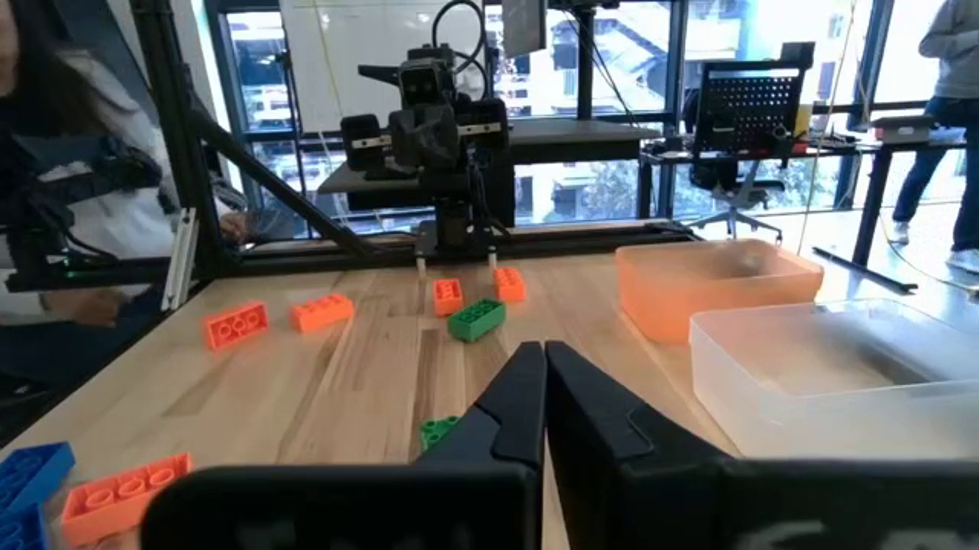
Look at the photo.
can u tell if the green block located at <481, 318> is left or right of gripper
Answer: Left
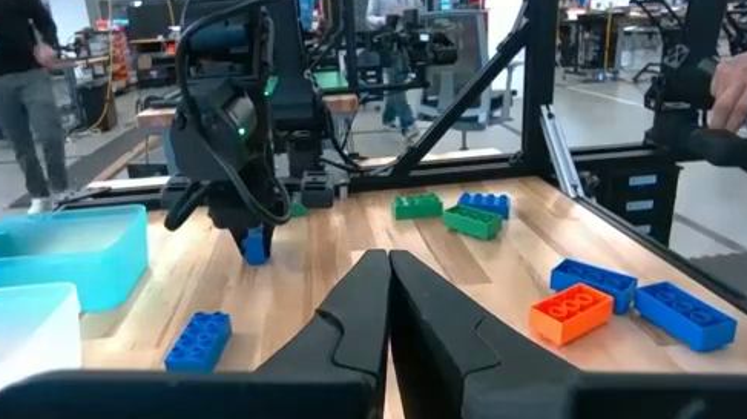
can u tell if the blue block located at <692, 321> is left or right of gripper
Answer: Right
